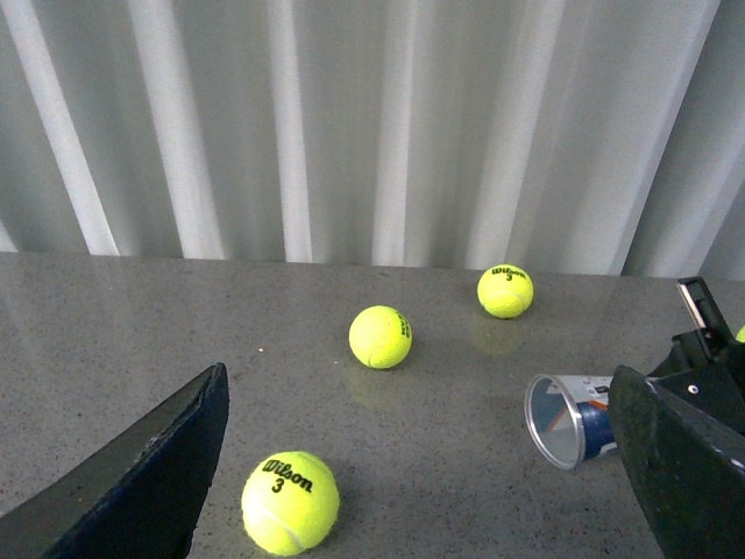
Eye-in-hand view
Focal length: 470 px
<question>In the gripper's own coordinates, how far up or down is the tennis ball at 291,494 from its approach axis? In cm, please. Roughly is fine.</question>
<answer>20 down</answer>
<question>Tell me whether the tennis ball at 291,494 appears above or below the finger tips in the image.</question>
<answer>below</answer>
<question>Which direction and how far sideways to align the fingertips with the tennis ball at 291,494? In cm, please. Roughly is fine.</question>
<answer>6 left</answer>
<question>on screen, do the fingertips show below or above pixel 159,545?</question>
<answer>above</answer>
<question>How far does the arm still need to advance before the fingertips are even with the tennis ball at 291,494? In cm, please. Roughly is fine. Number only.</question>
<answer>12</answer>
